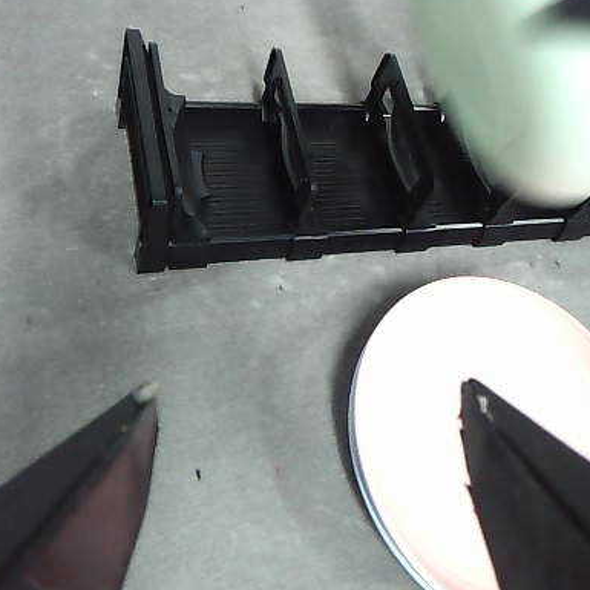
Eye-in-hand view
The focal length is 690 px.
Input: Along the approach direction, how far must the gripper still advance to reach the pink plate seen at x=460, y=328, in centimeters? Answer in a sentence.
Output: In the pointing direction, the distance still to close between the jaws and the pink plate seen at x=460, y=328 is 28.8 centimeters.
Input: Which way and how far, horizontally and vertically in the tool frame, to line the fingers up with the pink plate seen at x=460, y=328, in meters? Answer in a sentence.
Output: The sideways and vertical offset from the gripper's axis to the pink plate seen at x=460, y=328 is 0.094 meters to the right and 0.138 meters down.
